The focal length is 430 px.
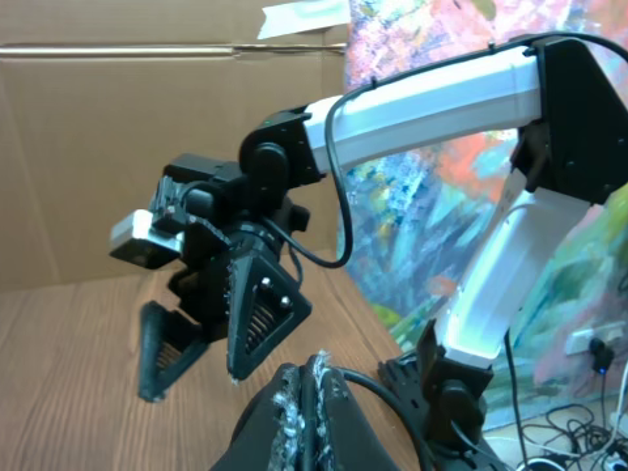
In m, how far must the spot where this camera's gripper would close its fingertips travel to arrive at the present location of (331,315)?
0.688

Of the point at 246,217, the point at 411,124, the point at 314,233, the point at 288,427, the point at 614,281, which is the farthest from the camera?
the point at 614,281

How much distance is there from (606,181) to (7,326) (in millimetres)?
893

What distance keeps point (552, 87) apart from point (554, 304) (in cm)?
125.9

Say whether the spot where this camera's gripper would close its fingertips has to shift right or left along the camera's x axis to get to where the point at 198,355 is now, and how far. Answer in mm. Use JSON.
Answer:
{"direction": "left", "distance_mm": 97}

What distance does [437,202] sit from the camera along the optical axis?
1.046 meters

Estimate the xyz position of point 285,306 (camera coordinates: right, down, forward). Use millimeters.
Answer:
(-20, 50, 302)

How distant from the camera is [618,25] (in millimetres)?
980

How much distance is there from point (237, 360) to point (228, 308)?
0.271ft

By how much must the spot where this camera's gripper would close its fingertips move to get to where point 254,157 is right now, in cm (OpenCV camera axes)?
(-4.9, -9.8, 25.7)

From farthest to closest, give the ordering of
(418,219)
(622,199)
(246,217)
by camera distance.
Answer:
(622,199)
(418,219)
(246,217)

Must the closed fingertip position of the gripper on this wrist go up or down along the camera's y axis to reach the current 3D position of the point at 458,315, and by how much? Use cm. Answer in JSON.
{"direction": "down", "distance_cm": 4.5}

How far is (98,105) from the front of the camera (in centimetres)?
73.4

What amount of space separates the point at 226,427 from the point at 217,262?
0.332 meters

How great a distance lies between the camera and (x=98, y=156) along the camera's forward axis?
77.1 cm

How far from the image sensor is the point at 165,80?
74.7 cm

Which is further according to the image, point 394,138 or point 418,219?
point 418,219

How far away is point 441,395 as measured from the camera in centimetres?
43.0

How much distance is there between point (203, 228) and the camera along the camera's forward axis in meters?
0.334

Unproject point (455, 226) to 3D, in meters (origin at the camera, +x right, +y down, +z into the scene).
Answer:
(0.366, -0.022, 1.095)

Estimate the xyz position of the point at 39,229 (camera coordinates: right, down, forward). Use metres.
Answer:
(-0.517, -0.011, 0.799)

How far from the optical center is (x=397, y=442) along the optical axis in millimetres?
535

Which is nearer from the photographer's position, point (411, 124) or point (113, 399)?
point (411, 124)

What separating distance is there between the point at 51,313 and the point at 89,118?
358 millimetres

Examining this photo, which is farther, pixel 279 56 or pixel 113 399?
pixel 279 56

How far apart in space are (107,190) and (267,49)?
1.306ft

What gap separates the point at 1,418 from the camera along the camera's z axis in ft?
1.851
